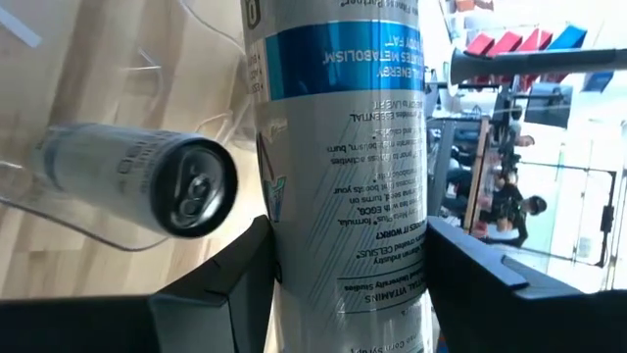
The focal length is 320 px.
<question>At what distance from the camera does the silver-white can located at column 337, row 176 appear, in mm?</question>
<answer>about 84 millimeters</answer>
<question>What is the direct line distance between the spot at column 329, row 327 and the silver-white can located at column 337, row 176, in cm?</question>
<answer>about 4.2 centimeters</answer>
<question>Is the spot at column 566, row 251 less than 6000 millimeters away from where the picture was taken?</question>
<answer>yep</answer>
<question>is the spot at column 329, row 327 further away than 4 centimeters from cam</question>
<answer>yep</answer>
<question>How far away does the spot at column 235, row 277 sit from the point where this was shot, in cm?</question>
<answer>about 6.6 centimeters</answer>
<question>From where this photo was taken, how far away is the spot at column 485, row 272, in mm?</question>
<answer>about 67 millimeters</answer>
